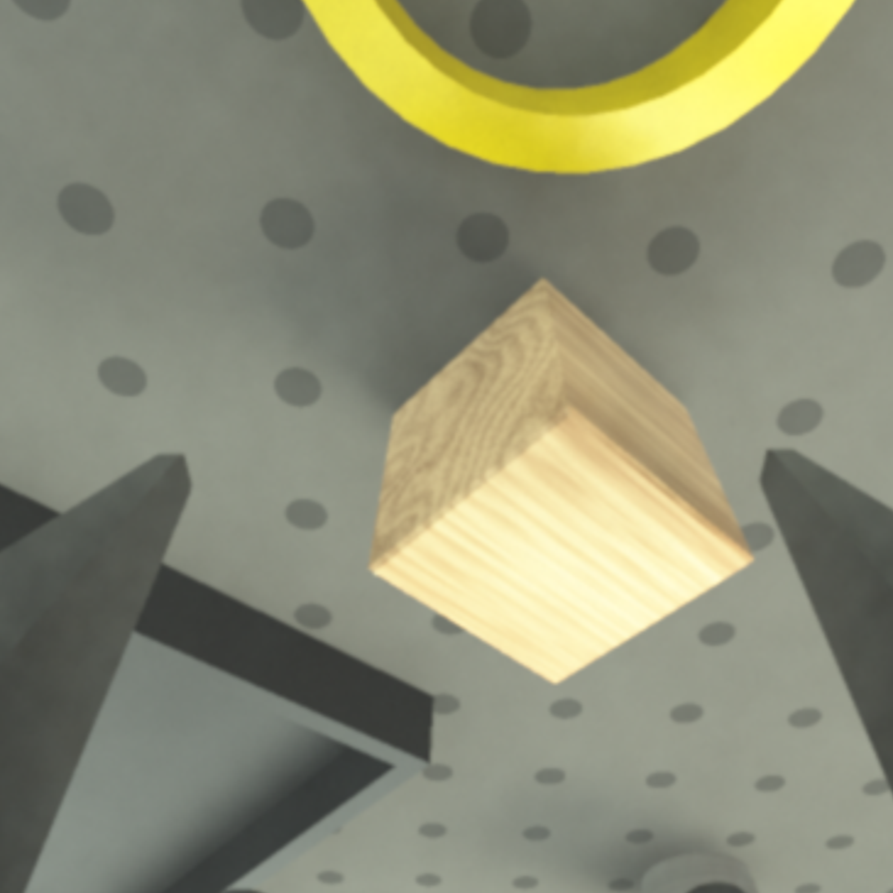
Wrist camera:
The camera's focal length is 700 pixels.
Input: Would the tool's pointing direction hit within 3.2 centimeters of the roll of tape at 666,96? Return a boolean.
Output: False
Input: how much to nudge the hand left or right for the tray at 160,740
I need it in centimeters.
Output: left by 11.2
Input: Okay so which is closer to the fingers, the cube or the point at 546,725?
Output: cube
Input: From the end effector's own viewpoint, up or down to point at the tray?
Output: down
Input: What distance along the pointing axis separates the jaws from the tray? I need it in centimeters. Number only.
Output: 5.0
Input: In the approach direction, what's the distance between the fingertips and the roll of tape? I need it in centimeters. Number only.
Output: 2.0
